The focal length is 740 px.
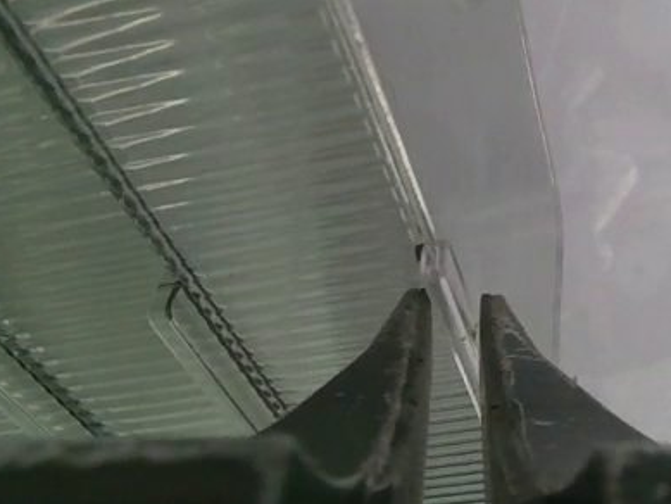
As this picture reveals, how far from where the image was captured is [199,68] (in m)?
0.130

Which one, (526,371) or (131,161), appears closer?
(526,371)

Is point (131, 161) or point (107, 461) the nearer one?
point (107, 461)

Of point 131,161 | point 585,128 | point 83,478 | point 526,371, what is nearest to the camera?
point 83,478

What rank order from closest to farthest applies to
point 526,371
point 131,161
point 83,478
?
point 83,478 → point 526,371 → point 131,161

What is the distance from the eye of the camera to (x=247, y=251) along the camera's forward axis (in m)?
0.159

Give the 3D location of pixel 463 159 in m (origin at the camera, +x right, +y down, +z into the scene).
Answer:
(0.059, -0.042, 0.331)

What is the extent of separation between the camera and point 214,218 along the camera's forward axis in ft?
0.506

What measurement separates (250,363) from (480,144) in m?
0.182

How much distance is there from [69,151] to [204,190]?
25 millimetres

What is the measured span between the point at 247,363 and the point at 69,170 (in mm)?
61

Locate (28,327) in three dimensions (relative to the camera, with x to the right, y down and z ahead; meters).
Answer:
(-0.068, 0.017, 0.184)

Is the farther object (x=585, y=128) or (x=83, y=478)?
(x=585, y=128)

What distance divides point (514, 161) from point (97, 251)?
0.216 m

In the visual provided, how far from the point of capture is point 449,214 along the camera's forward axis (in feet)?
1.138

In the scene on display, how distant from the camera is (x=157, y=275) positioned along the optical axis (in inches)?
6.60

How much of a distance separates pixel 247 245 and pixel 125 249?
0.026 m

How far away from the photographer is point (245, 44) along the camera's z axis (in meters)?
0.126

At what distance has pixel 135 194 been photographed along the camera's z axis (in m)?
0.152

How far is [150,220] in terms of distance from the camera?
0.157 metres

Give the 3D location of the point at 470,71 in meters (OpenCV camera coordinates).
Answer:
(0.057, -0.076, 0.305)

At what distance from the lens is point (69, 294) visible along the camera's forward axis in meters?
0.175
